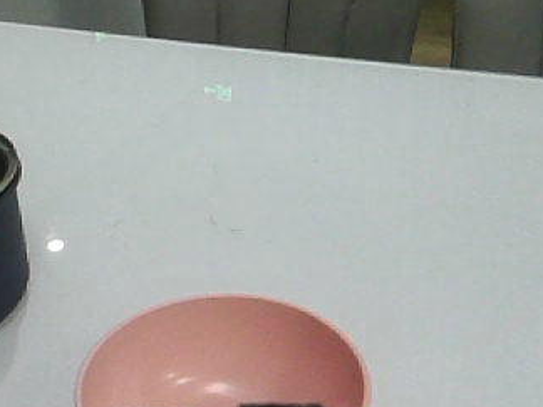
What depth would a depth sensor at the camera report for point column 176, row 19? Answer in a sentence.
Looking through the camera, point column 176, row 19 is about 1440 millimetres away.
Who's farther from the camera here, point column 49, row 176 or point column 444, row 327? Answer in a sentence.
Of the pair point column 49, row 176 and point column 444, row 327, the one farther out is point column 49, row 176.
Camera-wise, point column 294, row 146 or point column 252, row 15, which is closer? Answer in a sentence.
Of point column 252, row 15 and point column 294, row 146, the one nearer the lens is point column 294, row 146.
